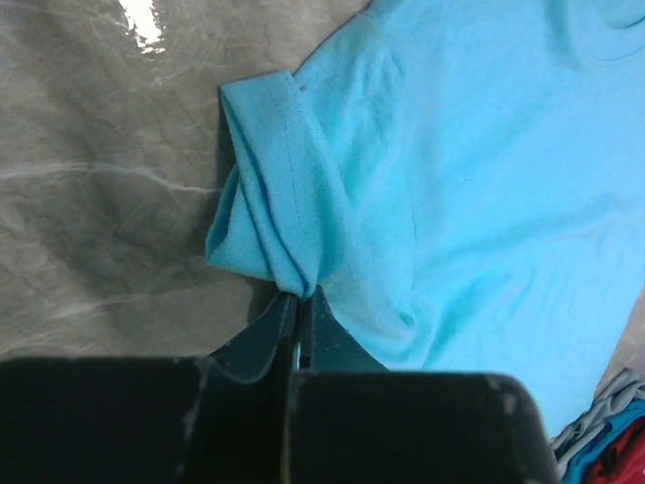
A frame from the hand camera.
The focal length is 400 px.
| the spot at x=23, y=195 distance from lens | 0.102 m. |
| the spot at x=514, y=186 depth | 0.217 m. |
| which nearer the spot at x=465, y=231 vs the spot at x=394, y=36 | The spot at x=394, y=36. |
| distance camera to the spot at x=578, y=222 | 0.274 m. |
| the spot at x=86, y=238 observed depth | 0.115 m. |
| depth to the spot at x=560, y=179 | 0.240 m. |
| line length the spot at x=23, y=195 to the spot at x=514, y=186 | 0.218 m. |
